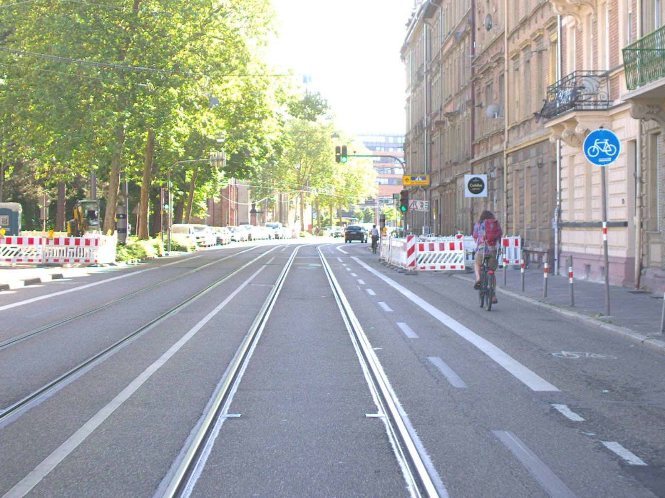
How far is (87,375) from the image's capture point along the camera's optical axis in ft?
47.0

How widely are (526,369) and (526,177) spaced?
3653 cm

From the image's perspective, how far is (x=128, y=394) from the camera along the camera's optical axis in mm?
12880

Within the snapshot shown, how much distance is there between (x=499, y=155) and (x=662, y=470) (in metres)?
49.1

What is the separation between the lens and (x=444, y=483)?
8770mm

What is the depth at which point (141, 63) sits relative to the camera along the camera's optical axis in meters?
49.6

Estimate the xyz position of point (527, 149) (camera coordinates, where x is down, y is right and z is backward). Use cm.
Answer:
(-350, 686, -5068)

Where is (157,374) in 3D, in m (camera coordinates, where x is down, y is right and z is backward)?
(1.26, -1.76, -14.44)

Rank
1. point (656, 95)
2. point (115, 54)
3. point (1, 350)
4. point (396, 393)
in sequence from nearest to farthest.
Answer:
point (396, 393) → point (1, 350) → point (656, 95) → point (115, 54)

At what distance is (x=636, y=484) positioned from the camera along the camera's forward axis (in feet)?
28.9

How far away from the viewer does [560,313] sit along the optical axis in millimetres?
25860

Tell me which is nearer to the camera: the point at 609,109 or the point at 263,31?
the point at 609,109

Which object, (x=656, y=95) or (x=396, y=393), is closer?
(x=396, y=393)

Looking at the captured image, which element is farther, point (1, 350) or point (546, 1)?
point (546, 1)

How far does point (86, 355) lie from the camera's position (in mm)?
16606

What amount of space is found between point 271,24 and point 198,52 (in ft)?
25.7

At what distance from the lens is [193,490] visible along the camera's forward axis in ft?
27.9

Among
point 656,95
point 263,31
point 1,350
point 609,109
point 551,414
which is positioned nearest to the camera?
point 551,414

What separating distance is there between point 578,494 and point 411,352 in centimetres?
889

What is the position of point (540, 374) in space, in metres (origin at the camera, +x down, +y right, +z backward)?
(1.32, 2.20, -15.17)

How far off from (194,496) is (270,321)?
1449 cm

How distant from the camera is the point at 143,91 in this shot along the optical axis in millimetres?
52069

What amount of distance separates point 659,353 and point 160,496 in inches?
451
